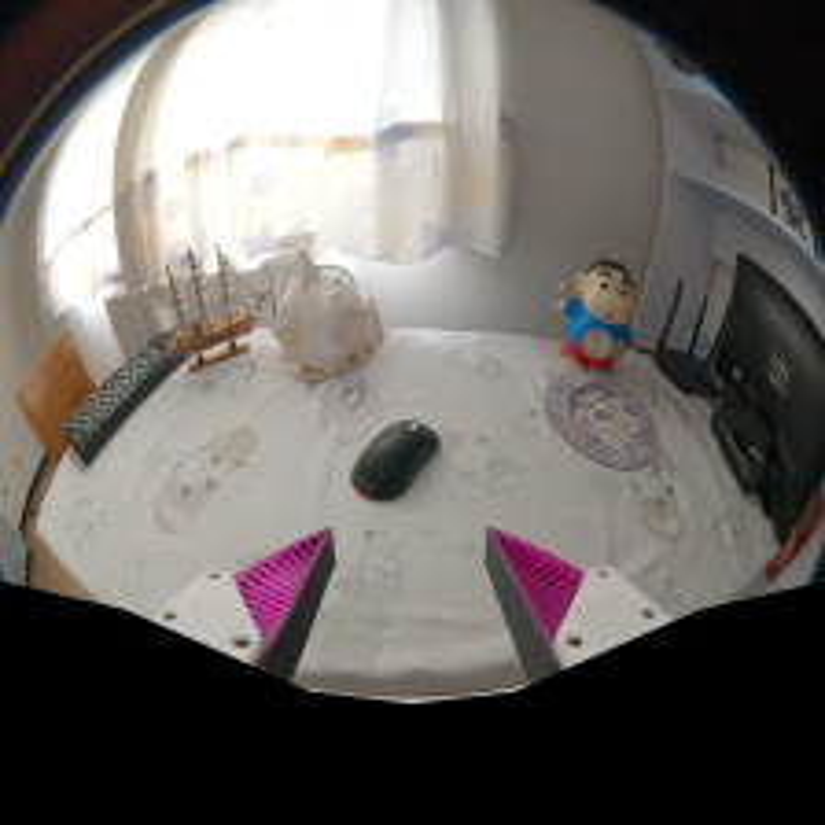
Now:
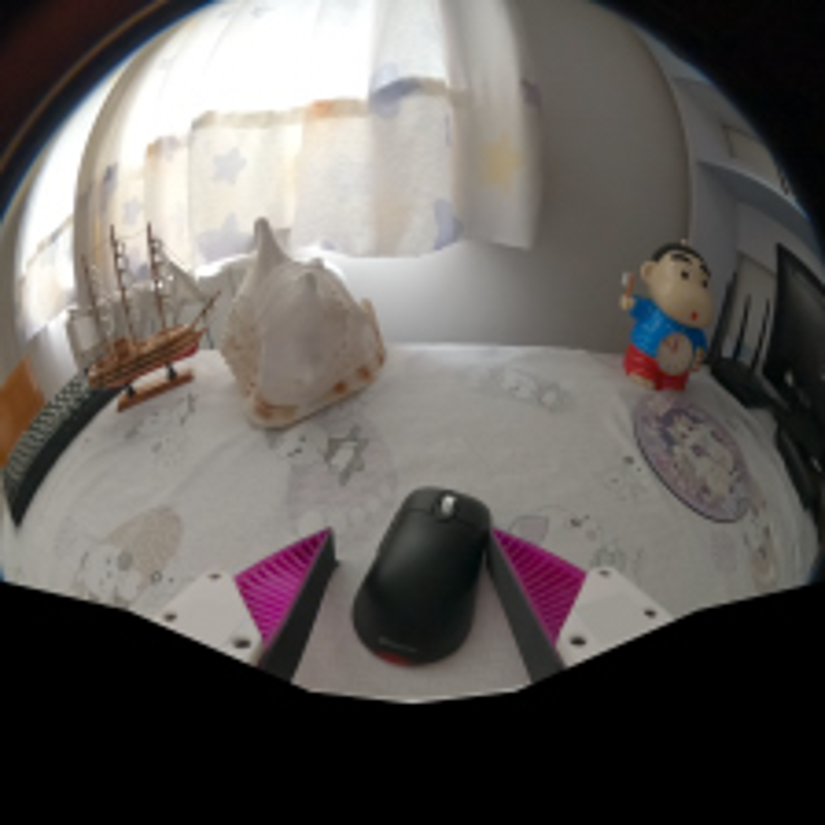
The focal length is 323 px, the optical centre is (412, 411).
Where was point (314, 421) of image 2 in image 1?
[337, 378]
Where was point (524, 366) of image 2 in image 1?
[478, 347]
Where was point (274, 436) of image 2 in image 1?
[312, 385]
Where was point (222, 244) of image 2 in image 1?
[261, 245]
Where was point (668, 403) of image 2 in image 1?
[588, 379]
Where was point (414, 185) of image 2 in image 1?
[407, 213]
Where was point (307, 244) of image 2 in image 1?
[329, 249]
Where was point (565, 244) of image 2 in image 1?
[533, 250]
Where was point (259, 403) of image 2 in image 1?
[303, 366]
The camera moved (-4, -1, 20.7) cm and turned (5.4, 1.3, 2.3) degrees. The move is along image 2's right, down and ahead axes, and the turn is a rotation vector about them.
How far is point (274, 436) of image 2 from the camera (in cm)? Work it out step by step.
Match in image 1: (312, 385)
Lens distortion: too large to triangulate
Estimated depth: about 28.2 cm
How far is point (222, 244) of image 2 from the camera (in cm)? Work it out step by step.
Match in image 1: (261, 245)
Lens distortion: too large to triangulate
Estimated depth: about 48.6 cm
